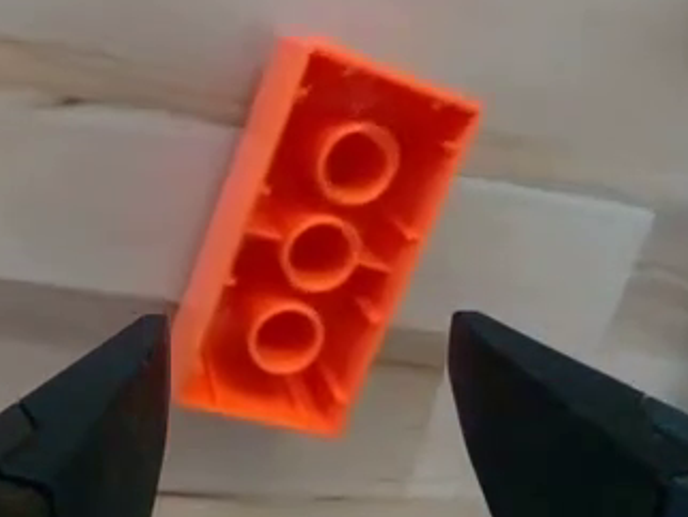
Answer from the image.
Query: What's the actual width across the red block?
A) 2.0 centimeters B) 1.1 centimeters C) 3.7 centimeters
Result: C
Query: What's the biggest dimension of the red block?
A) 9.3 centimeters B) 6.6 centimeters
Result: B
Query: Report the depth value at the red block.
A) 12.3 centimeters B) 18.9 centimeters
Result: A
